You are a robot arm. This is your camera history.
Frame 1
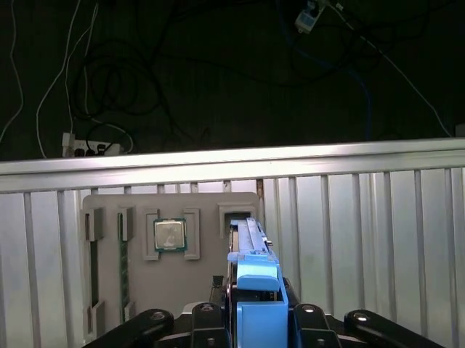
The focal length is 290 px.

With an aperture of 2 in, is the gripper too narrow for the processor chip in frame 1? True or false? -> False
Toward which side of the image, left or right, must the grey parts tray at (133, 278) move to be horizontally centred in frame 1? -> Right
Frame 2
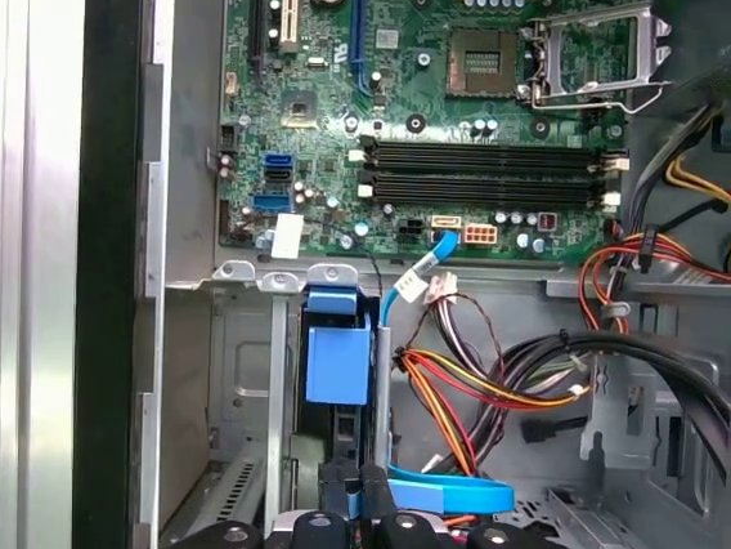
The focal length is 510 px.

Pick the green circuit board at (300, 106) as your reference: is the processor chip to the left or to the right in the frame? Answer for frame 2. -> Right
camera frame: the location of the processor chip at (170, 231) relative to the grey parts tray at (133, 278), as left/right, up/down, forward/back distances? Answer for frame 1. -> Right by 1.8 in, up by 2.3 in, back by 0.4 in
